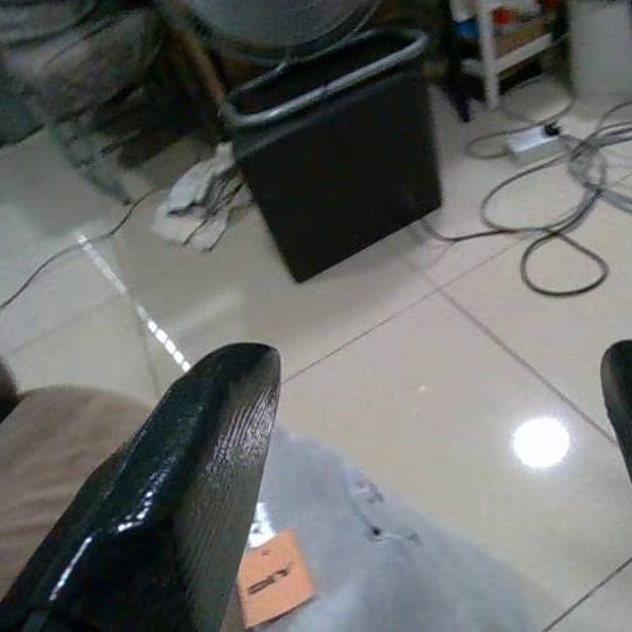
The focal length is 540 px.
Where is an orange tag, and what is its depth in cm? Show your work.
Pixel: (273, 579)
Opposite edges: (239, 593), (306, 562)
Size in pixels = √((306 − 239)² + (593 − 562)²) = 74 px
Physical size ≈ 4.4 cm
Depth = focal length × physical size / size in pixels = 540 × 4.4 / 74 = 32.1 cm
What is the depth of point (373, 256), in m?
1.126
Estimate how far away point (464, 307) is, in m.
0.971
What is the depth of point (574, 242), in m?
1.014
